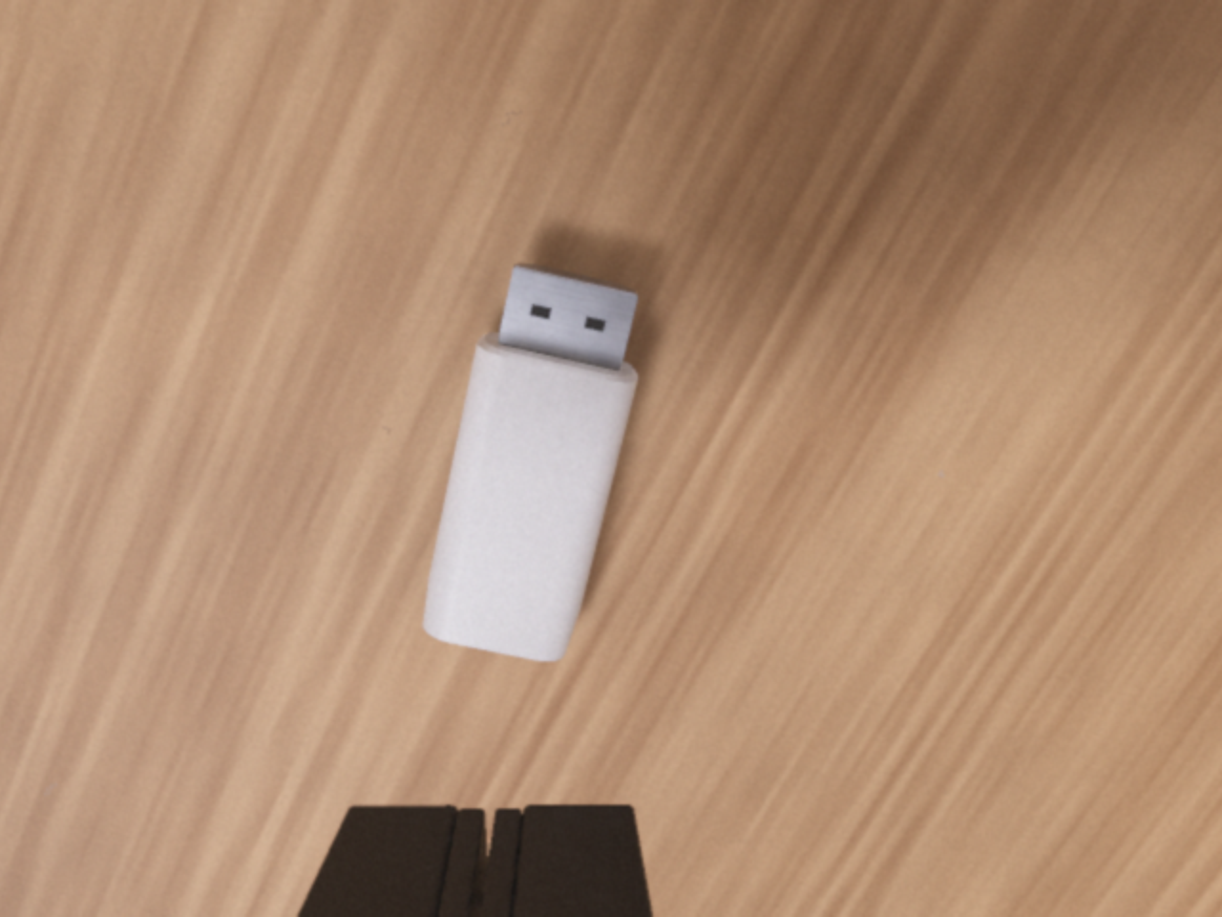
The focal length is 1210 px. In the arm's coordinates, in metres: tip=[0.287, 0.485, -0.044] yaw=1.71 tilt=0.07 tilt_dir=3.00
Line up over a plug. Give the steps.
Plug: pixel (533, 465)
Spot straight below the gripper: (528, 581)
Offset right in the picture: about 0.001 m
Offset up in the picture: about 0.015 m
Picture right, in the arm's axes = (cos(yaw), sin(yaw)) = (cos(1.71), sin(1.71)) = (-0.139, 0.990)
Picture up, in the arm's axes = (-sin(yaw), cos(yaw)) = (-0.990, -0.139)
Move = offset right * picture right + offset up * picture up = 0.001 * (-0.139, 0.990) + 0.015 * (-0.990, -0.139) = (-0.015, -0.001) m
Goal = tip + move = (0.287, 0.485) + (-0.015, -0.001) = (0.272, 0.484) m
Length of the move = sqrt((-0.015)^2 + (-0.001)^2) = 0.015 m
Lined up already (within 0.02 m)? 0.015 < 0.02, so yes
